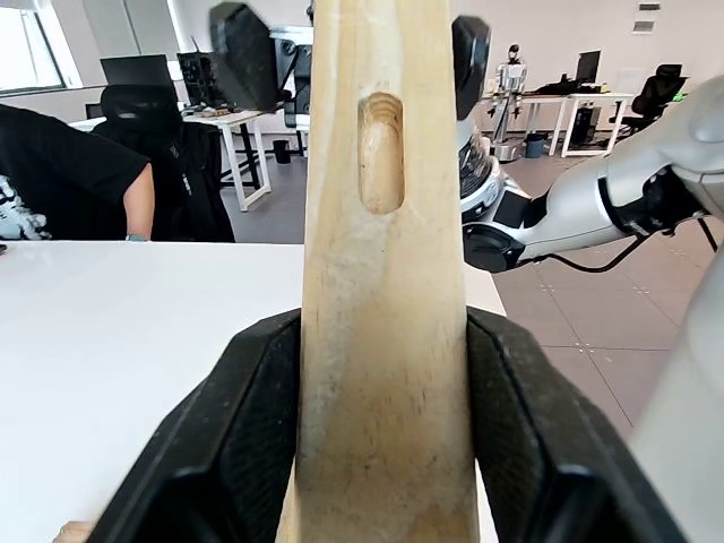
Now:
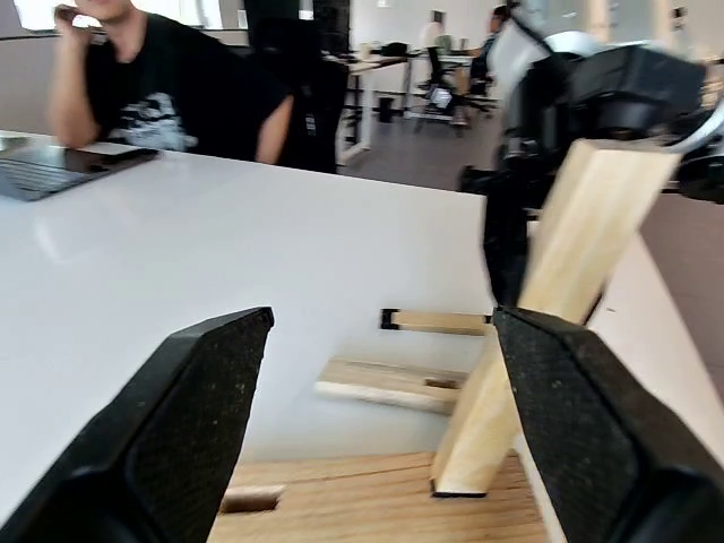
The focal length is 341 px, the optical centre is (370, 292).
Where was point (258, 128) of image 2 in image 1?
[122, 198]
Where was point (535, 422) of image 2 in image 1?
on the gripper
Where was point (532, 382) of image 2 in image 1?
on the gripper
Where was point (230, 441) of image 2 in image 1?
on the gripper
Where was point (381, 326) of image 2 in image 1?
hidden
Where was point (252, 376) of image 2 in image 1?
on the gripper
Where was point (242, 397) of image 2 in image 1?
on the gripper
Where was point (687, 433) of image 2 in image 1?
on the gripper
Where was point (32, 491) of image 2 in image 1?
on the gripper
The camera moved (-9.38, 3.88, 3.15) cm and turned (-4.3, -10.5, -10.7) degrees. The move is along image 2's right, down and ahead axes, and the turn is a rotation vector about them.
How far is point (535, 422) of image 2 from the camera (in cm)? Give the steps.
Match in image 1: it moves with the camera, so can't triangulate
Depth ≈ 7.6 cm
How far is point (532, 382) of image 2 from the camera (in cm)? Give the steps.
Match in image 1: it moves with the camera, so can't triangulate
Depth ≈ 7.6 cm
